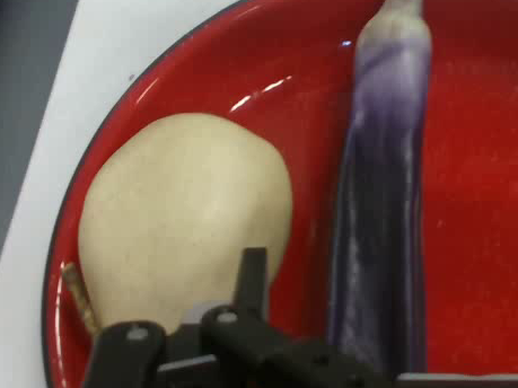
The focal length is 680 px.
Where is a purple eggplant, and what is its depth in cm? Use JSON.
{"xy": [375, 324], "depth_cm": 22.5}
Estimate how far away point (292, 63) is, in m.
0.298
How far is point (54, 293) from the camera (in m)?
0.246
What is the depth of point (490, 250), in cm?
26.1
